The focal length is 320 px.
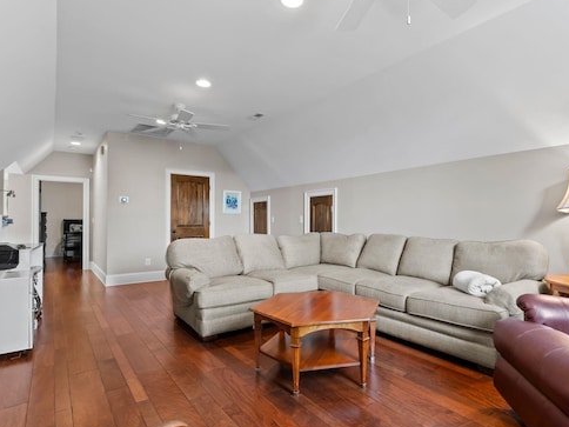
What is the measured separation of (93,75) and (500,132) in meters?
4.30

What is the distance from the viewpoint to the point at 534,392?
4.58 feet

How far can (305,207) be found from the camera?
228 inches

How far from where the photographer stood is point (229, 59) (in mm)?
3278

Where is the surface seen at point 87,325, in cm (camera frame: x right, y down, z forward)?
(-209, 121, 366)

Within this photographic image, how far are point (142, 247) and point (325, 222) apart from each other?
3.35 m

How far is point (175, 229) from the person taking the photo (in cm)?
646

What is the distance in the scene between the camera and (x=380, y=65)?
321cm

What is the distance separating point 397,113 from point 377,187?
1159 mm

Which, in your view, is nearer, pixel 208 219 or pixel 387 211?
pixel 387 211

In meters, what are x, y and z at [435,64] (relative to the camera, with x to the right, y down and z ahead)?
(1.41, -1.38, 2.92)

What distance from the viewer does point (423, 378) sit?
2.17m

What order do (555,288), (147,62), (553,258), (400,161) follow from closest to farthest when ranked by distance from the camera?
(555,288)
(553,258)
(147,62)
(400,161)

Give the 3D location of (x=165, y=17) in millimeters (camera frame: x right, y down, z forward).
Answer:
(-898, -1504, 2658)

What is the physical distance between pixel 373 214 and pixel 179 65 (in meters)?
2.98

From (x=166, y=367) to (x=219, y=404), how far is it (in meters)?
0.74

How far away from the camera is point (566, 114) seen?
99.6 inches

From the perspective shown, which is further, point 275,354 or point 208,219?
point 208,219

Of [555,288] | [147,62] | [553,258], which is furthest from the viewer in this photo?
[147,62]

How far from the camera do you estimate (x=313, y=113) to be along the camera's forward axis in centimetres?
447

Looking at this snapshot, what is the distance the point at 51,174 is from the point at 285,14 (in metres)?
6.75

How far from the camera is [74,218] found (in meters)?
10.4

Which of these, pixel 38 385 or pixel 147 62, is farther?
pixel 147 62
